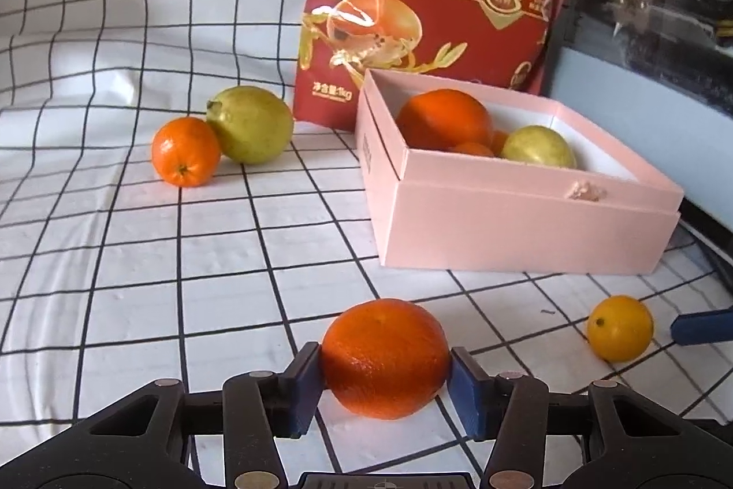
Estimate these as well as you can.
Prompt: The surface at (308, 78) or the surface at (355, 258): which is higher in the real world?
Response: the surface at (308, 78)

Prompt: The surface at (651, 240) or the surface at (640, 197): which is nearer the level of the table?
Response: the surface at (651, 240)

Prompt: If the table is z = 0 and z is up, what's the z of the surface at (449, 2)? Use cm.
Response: around 13.9 cm

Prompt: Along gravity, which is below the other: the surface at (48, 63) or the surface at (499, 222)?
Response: the surface at (499, 222)

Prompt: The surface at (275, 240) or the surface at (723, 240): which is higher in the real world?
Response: the surface at (723, 240)

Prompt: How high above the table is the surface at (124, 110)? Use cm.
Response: around 3.2 cm

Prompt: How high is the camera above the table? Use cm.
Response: around 13.9 cm

